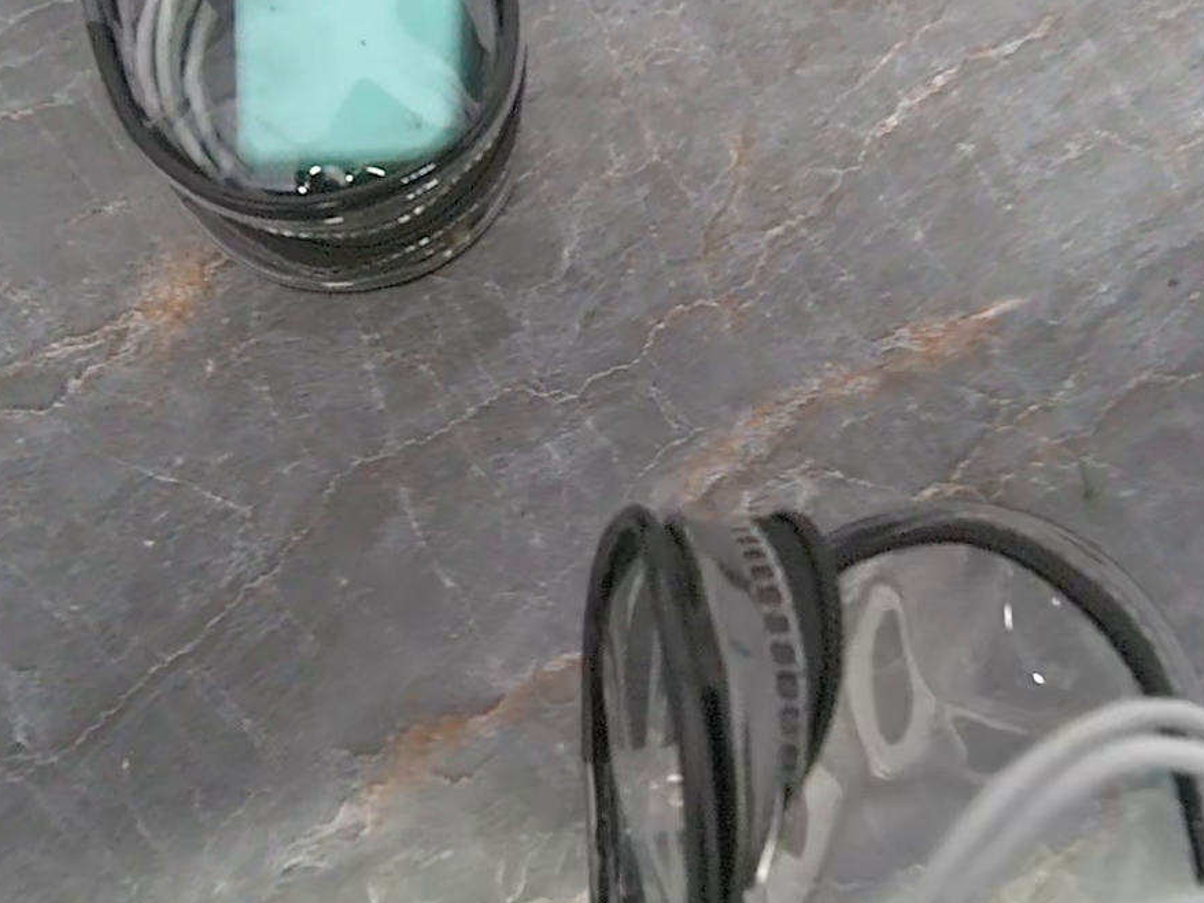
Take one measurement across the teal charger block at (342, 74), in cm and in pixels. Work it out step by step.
Physical span ≈ 4.3 cm
Opposite edges: (235, 78), (473, 71)
Span in the image = √((473 - 235)² + (78 - 71)²) = 238 px
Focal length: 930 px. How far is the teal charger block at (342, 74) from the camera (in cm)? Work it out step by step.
Distance from the camera = focal length · physical span / span in the image = 930 · 4.3 / 238 = 16.8 cm
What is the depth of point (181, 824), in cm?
17.7
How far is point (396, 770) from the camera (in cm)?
18.4
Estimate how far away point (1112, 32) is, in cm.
23.5
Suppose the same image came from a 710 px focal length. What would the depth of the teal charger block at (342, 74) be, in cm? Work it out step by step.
Distance from the camera = focal length · physical span / span in the image = 710 · 4.3 / 238 = 12.8 cm
